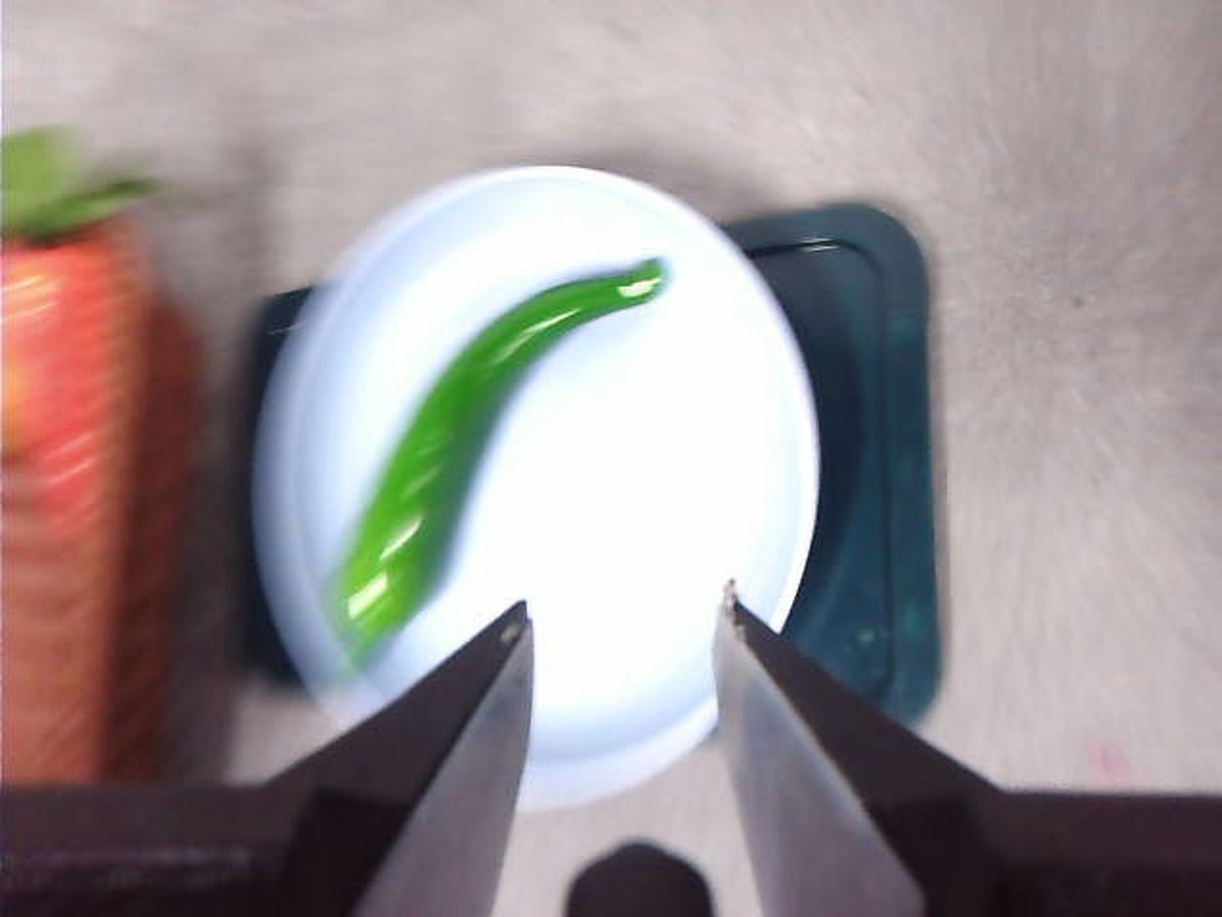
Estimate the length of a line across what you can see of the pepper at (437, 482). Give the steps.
True size ≈ 14.7 cm
Endpoints: (334, 620), (594, 275)
Apparent size = √((594 − 334)² + (620 − 275)²) = 432 px
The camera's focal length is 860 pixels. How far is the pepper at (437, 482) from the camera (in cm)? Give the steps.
Distance from the camera = focal length × true size ÷ apparent size = 860 × 14.7 ÷ 432 = 29.3 cm
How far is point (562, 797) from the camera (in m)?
0.262
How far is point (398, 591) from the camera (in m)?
0.286
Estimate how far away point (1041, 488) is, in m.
0.237
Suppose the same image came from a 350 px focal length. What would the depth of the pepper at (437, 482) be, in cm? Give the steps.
Distance from the camera = focal length × true size ÷ apparent size = 350 × 14.7 ÷ 432 = 11.9 cm
